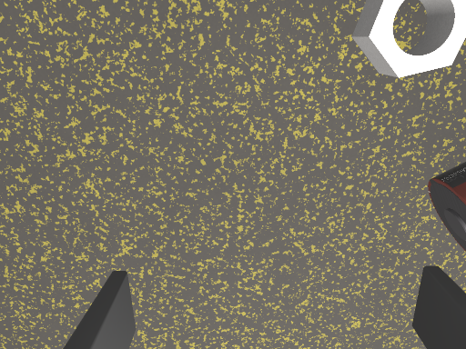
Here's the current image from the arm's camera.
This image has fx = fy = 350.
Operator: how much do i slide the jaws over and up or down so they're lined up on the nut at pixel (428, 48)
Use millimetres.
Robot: right: 44, then up: 69
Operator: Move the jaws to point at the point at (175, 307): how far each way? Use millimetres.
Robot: left: 36, then down: 31
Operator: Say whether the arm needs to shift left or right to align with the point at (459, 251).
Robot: right
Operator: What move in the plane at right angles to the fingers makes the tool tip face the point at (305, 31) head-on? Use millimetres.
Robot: right: 10, then up: 74
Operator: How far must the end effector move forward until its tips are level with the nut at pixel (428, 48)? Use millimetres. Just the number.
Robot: 24
